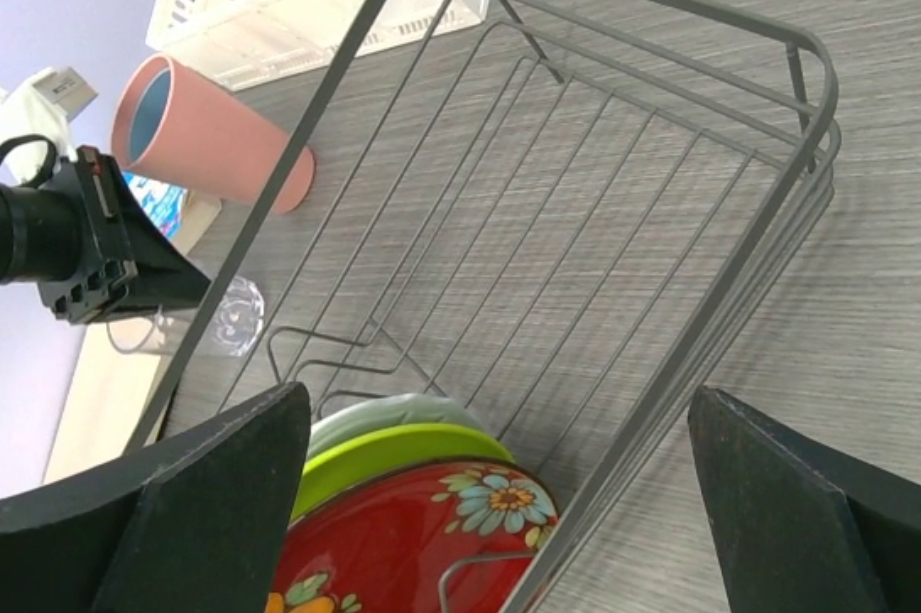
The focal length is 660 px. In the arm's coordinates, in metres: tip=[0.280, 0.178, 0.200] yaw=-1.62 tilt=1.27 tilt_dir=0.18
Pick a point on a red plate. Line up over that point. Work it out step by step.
Red plate: pixel (370, 593)
Spot straight below the gripper: (638, 438)
Gap right in the picture ≈ -0.141 m
Gap up in the picture ≈ -0.053 m
Picture right, in the arm's axes = (cos(yaw), sin(yaw)) = (cos(-1.62), sin(-1.62)) = (-0.049, -0.999)
Picture up, in the arm's axes = (-sin(yaw), cos(yaw)) = (0.999, -0.049)
Move = gap right × picture right + gap up × picture up = -0.141 × (-0.049, -0.999) + (-0.053) × (0.999, -0.049) = (-0.046, 0.143) m
New position = tip + move = (0.280, 0.178) + (-0.046, 0.143) = (0.234, 0.321) m
Distance to move = √((-0.046)² + 0.143²) = 0.150 m
Already lined up (within 0.02 m)? 0.150 ≥ 0.02, so no
